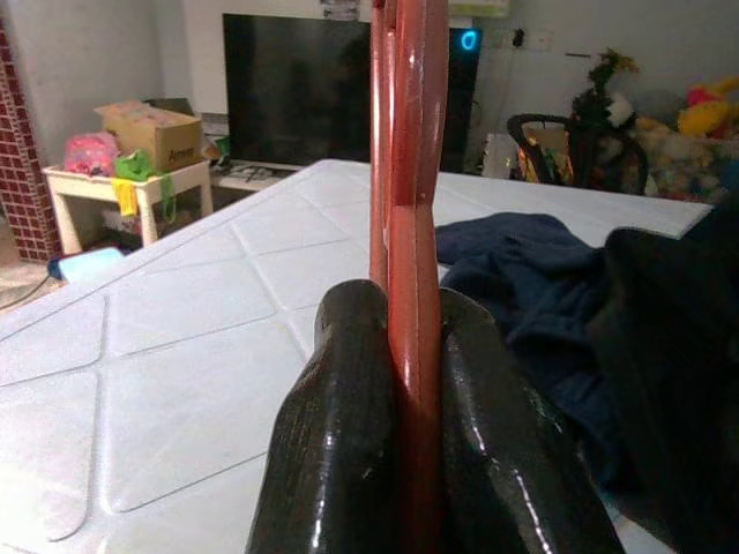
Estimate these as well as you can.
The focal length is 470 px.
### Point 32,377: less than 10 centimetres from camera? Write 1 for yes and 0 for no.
0

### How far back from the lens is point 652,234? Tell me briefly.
20.9 centimetres or so.

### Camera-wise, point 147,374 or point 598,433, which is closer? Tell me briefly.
Point 598,433 sits closer.

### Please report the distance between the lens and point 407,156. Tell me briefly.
The camera is 8.4 centimetres from point 407,156.

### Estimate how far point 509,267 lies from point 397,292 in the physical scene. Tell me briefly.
About 27.2 centimetres.

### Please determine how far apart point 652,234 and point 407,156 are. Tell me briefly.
Close to 17.2 centimetres.

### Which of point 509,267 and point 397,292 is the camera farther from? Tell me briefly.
Point 509,267 is deeper.

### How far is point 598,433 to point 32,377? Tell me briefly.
29.0 centimetres or so.

